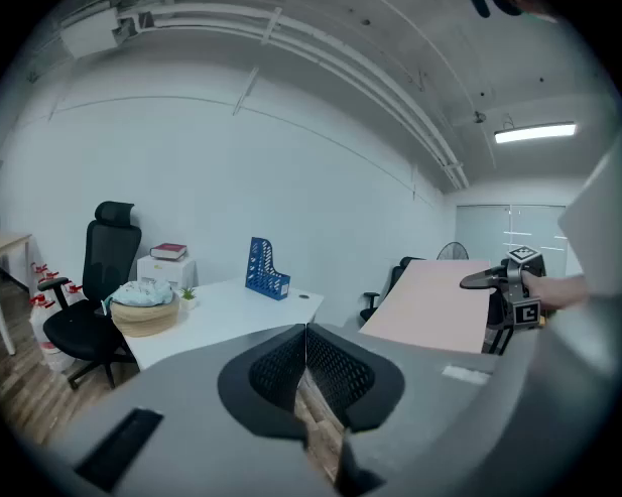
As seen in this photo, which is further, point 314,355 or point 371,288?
point 371,288

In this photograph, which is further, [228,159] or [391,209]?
[391,209]

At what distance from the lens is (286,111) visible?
113.5cm

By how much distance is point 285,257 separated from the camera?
1.306 m

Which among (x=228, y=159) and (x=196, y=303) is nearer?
(x=196, y=303)

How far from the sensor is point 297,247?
1.341 metres

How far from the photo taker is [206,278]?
105.5 centimetres

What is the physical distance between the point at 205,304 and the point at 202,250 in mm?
625

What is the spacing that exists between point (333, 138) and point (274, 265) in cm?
139.3

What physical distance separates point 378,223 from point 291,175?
44.67 inches

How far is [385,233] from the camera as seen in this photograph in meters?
1.799

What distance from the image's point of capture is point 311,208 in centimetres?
135.0

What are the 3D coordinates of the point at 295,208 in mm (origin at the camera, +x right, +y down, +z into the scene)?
(-131, -350, 1292)

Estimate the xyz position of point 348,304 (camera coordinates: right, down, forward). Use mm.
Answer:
(427, 648, 1672)

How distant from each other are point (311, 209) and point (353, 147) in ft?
2.964

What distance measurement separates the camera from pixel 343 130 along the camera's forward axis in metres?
1.402

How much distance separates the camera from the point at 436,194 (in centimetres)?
238.2
